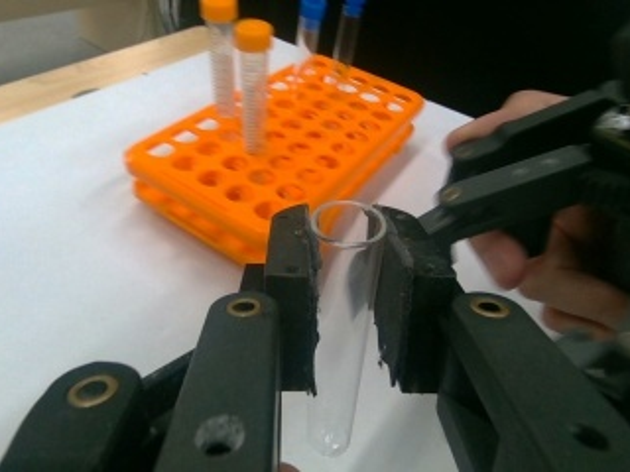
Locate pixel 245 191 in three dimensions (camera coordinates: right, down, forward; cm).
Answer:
(-4.3, -2.7, 26.2)

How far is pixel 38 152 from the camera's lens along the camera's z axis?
1.073 ft

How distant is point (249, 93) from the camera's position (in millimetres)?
253

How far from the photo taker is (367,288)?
0.324ft

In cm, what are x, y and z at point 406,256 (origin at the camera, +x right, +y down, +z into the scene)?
(1.8, 0.4, 8.7)

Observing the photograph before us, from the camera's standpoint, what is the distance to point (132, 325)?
23.6 cm

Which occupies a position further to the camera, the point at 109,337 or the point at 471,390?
the point at 109,337

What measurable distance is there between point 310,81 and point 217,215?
0.187 meters

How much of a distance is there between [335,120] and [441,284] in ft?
0.893

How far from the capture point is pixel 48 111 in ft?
1.207

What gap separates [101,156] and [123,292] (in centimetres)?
14.2

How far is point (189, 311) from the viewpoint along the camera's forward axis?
24.8cm

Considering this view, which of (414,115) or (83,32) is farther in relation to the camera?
(83,32)

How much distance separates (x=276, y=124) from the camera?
31.7 cm

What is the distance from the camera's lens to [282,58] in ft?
1.690

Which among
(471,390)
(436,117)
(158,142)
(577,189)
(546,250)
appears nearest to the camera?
(471,390)

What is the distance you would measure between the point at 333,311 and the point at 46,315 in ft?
0.671
